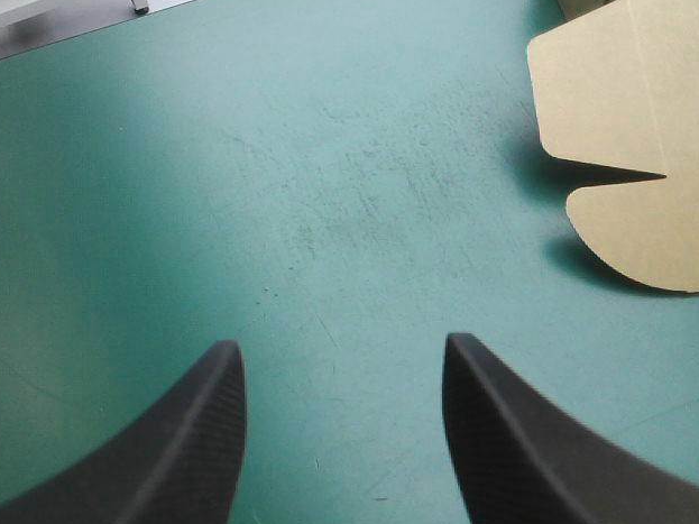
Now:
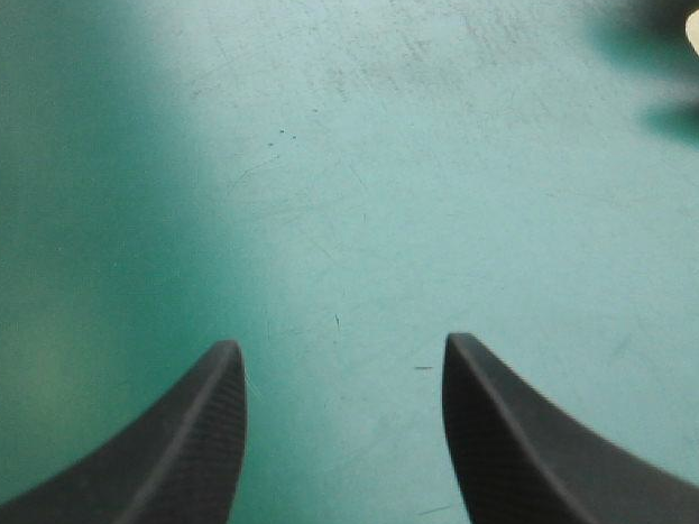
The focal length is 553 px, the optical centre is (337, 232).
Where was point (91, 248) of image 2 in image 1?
[125, 408]
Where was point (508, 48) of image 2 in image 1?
[441, 203]
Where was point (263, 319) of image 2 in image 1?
[262, 465]
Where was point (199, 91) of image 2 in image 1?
[196, 252]
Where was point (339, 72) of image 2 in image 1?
[308, 230]
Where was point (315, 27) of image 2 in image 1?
[286, 184]
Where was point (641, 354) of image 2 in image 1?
hidden
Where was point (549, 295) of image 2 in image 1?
hidden
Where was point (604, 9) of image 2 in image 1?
[516, 161]
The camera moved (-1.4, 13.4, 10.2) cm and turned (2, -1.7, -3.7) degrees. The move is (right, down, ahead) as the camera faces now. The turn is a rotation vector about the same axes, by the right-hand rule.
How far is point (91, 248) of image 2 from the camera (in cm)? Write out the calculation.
Match in image 1: (125, 408)
Lens distortion: small
With the camera's turn undone = (125, 408) rotated by (-2, 1.7, 3.7) degrees = (130, 414)
Parallax in y = 414 - 248 = 166 px
Pixels from centre = 414 - 232 = 182 px
Depth = (focal length · move down - pixels from centre · move ahead) / parallax = (553 · 13.4 - 182 · 10.2) / 166 = (7410.2 - 1856.4) / 166 = 5553.8 / 166 = 33.5 cm
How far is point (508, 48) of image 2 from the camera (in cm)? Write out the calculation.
Match in image 1: (441, 203)
Lens distortion: small
With the camera's turn undone = (441, 203) rotated by (-2, 1.7, 3.7) degrees = (459, 230)
Parallax in y = 230 - 48 = 182 px
Pixels from centre = 230 - 232 = -2 px
Depth = (focal length · move down - pixels from centre · move ahead) / parallax = (553 · 13.4 - (-2) · 10.2) / 182 = (7410.2 - (-20.4)) / 182 = 7430.6 / 182 = 40.8 cm
